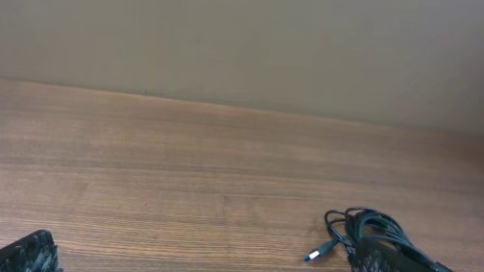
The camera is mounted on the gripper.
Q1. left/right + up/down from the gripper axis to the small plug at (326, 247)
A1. 12.4 centimeters right, 17.3 centimeters down

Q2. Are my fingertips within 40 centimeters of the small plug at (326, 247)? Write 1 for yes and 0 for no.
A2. 1

